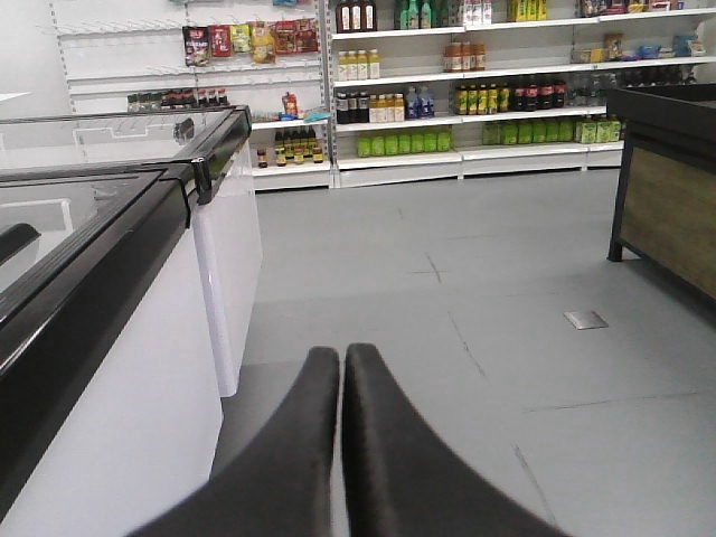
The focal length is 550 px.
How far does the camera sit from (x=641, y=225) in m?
2.239

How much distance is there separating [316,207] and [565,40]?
219.9 cm

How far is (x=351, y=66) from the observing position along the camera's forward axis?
3.695 m

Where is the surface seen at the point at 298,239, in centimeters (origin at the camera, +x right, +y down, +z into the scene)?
(-25.0, -2.1, 297.5)

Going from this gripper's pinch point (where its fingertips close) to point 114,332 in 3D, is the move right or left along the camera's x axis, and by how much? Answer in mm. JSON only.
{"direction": "left", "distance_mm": 226}

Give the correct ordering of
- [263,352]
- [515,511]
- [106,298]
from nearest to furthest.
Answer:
[515,511] < [106,298] < [263,352]

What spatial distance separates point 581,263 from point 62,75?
3.529 metres

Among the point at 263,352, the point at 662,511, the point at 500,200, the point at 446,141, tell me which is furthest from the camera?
the point at 446,141

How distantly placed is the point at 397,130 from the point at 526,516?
4.048 meters

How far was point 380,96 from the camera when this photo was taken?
12.573 feet

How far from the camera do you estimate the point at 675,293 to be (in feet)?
7.073

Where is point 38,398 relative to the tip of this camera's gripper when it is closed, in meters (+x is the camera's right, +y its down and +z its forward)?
(-0.216, 0.079, 0.272)

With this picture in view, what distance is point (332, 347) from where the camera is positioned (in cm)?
194.4

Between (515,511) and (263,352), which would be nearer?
(515,511)

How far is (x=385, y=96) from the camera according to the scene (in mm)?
3826

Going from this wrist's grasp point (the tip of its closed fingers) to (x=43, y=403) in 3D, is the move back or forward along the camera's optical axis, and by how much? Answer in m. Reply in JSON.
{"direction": "forward", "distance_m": 0.277}

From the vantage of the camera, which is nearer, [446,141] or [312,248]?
[312,248]

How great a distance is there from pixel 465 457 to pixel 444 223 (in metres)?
1.814

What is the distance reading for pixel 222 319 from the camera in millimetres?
1079

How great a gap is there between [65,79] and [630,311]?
12.352ft

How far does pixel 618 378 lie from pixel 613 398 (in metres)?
0.113

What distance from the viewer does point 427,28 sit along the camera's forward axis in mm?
3675

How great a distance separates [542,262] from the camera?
2.503 metres

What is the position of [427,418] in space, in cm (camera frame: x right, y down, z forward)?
(23.3, 49.1, 155.2)

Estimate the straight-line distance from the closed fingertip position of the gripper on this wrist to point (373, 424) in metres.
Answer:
0.036

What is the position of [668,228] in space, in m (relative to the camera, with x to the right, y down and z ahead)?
(1.202, -0.056, 2.069)
